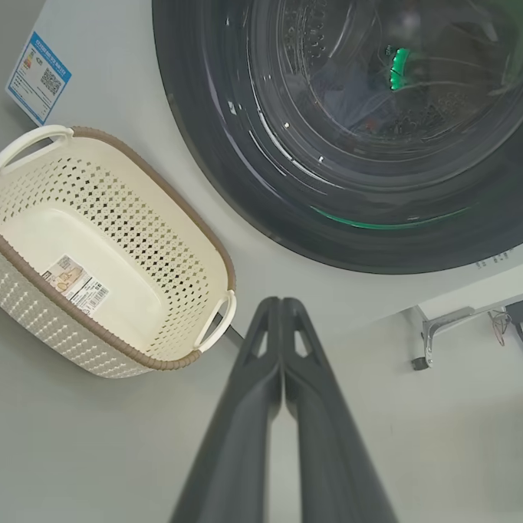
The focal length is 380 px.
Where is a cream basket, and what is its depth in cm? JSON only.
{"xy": [77, 207], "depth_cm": 54.7}
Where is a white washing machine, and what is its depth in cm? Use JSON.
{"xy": [442, 138], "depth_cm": 43.6}
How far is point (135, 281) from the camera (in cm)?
59.1
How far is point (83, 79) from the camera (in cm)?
48.6
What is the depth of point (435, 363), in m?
1.463
